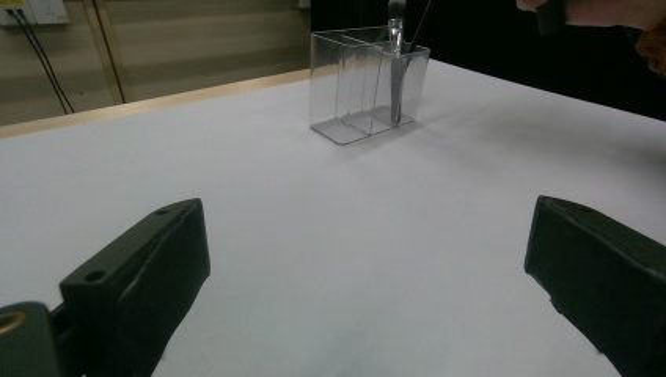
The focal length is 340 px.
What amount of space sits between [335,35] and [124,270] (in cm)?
34.2

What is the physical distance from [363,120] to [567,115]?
1.052ft

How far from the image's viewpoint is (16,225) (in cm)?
23.2

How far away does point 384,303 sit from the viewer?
0.657 ft

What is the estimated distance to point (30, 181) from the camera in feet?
0.895

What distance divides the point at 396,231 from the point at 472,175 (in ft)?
0.398

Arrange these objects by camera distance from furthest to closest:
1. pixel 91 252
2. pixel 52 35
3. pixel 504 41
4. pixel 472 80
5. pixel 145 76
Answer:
1. pixel 145 76
2. pixel 52 35
3. pixel 504 41
4. pixel 472 80
5. pixel 91 252

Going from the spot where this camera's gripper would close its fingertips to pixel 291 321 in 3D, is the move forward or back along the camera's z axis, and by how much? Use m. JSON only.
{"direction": "forward", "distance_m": 0.074}

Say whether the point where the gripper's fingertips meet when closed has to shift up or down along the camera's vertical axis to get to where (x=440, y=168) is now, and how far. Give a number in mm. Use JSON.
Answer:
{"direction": "up", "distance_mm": 27}

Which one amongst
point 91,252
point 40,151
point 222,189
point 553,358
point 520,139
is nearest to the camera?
point 553,358

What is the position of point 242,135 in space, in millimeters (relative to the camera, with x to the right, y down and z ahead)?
(-97, -56, 362)

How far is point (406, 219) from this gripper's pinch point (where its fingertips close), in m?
0.160

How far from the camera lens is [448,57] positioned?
3.379 feet

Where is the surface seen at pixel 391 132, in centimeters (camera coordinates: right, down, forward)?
(6.7, -6.5, 39.3)

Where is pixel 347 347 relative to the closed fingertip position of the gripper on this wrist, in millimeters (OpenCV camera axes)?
(-2, 75, 63)

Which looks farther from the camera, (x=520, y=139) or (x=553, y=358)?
(x=520, y=139)

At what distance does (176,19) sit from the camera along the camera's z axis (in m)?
1.339

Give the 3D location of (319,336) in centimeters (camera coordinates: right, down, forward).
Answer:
(-0.8, 7.8, 18.1)

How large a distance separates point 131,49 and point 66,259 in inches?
53.46

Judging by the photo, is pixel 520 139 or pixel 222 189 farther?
pixel 520 139

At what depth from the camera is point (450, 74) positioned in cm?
60.1

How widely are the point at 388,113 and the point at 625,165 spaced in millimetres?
259

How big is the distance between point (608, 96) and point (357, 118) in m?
0.744

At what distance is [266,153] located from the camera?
0.336m

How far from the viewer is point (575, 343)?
7.34 inches

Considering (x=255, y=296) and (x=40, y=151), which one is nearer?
(x=255, y=296)

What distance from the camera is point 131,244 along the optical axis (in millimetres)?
68
